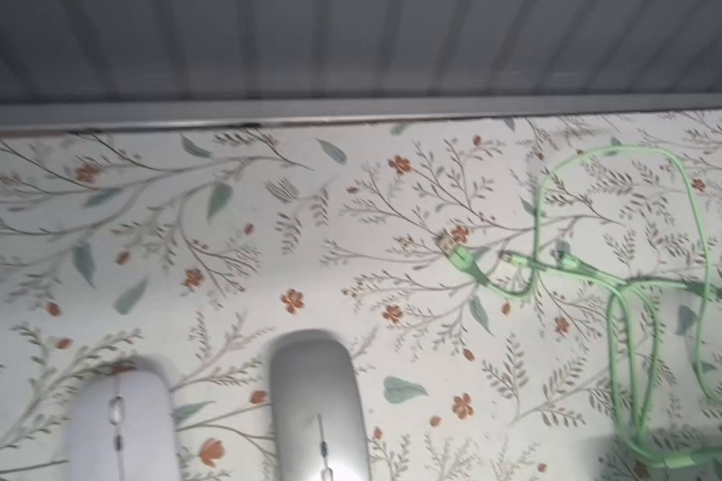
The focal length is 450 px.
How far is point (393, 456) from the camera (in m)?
0.306
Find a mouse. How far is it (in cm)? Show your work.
Location: (318, 418)
Edges: (273, 435), (364, 422)
Size in the image = sqrt((364 - 273)**2 + (435 - 422)**2) = 92 px
Real size ~ 5.6 cm
Depth = focal length * real size / size in the image = 450 * 5.6 / 92 = 27.4 cm
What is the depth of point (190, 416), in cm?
29.0
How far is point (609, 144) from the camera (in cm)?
43.6
